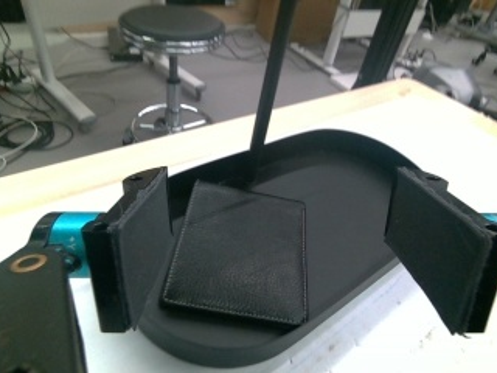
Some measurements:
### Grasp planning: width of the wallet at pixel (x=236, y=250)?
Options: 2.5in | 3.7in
3.7in

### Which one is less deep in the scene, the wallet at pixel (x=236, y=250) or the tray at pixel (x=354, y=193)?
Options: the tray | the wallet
the wallet

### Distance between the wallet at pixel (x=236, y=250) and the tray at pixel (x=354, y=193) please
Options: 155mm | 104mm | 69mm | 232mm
155mm

